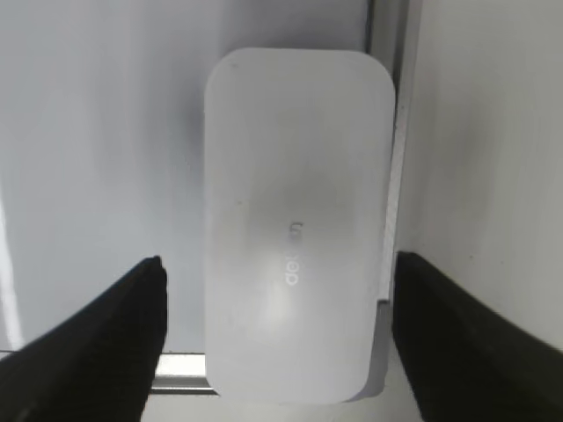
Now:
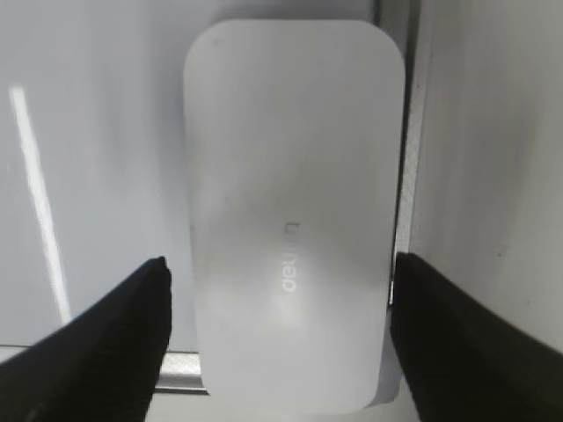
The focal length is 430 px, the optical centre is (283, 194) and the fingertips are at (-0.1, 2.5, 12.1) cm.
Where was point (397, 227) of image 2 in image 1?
[384, 230]
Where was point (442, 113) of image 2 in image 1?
[422, 130]
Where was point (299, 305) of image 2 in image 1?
[299, 300]
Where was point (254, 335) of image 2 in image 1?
[258, 330]
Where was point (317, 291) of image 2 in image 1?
[316, 285]
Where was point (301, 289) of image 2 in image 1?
[301, 285]
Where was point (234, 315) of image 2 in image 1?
[240, 311]
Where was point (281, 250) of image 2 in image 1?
[284, 248]
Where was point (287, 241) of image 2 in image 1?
[291, 239]
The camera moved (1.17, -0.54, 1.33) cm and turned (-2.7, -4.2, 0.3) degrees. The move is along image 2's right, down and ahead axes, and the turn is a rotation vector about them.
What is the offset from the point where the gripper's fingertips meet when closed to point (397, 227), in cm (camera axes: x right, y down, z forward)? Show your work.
Same point in image 1: (384, 230)
Lens distortion: small
Without the rotation = (384, 230) rotated by (2.7, 4.2, -0.3) degrees = (418, 210)
Shift in x = 418 − 397 = 21 px
Pixels from centre = 418 − 283 = 135 px
Depth = (focal length × move right − pixels from centre × move ahead) ÷ shift = (430 × 1.17 − 135 × 1.33) ÷ 21 = (503.1 − 179.55) ÷ 21 = 323.55 ÷ 21 = 15.4 cm
Right of the camera = (x − centre x) × depth ÷ focal length = (397 − 283) × 15.4 ÷ 430 = 4.1 cm
Down from the camera = (y − centre y) × depth ÷ focal length = (227 − 194) × 15.4 ÷ 430 = 1.2 cm
From the fingertips = (right, down, depth) − fingertips = (4.1, 1.2, 15.4) − (-0.1, 2.5, 12.1) = (4.2, -1.3, 3.3) cm
Would closing now pinch that exact spot? no
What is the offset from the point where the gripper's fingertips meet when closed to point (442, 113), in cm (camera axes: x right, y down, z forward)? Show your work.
Same point in image 1: (422, 130)
Lens distortion: small
Without the rotation = (422, 130) rotated by (2.7, 4.2, -0.3) degrees = (459, 106)
Shift in x = 459 − 442 = 17 px
Pixels from centre = 459 − 283 = 176 px
Depth = (focal length × move right − pixels from centre × move ahead) ÷ shift = (430 × 1.17 − 176 × 1.33) ÷ 17 = (503.1 − 234.08) ÷ 17 = 269.02 ÷ 17 = 15.8 cm
Right of the camera = (x − centre x) × depth ÷ focal length = (442 − 283) × 15.8 ÷ 430 = 5.8 cm
Down from the camera = (y − centre y) × depth ÷ focal length = (113 − 194) × 15.8 ÷ 430 = -3.0 cm
From the fingertips = (right, down, depth) − fingertips = (5.8, -3.0, 15.8) − (-0.1, 2.5, 12.1) = (5.9, -5.5, 3.7) cm
Would closing now pinch that exact spot? no
